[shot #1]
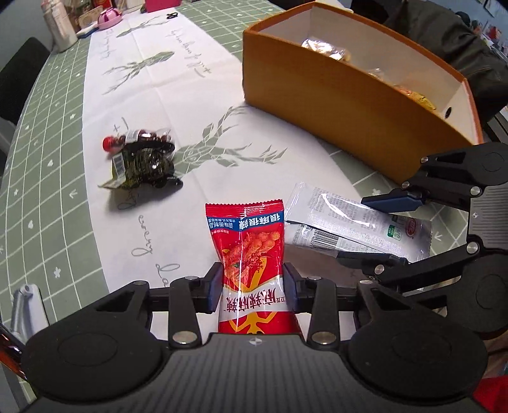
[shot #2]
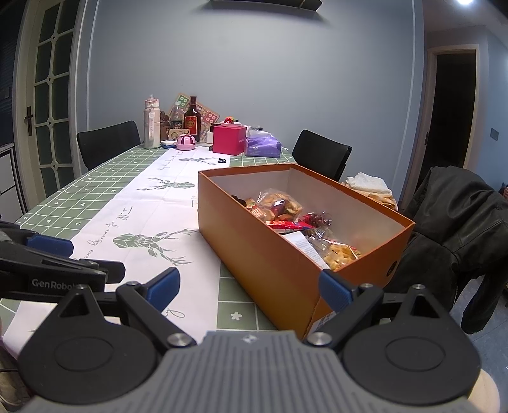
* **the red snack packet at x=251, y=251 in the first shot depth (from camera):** 15.5 centimeters
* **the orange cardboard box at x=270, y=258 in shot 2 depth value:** 24.5 centimeters
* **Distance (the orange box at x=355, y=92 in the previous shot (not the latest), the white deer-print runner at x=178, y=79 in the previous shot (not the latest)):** 28.3 centimeters
